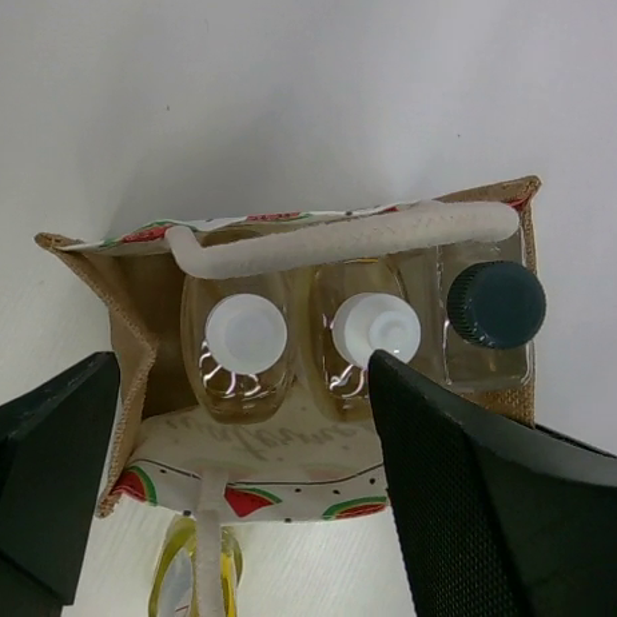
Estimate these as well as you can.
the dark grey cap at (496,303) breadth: 3.8 centimeters
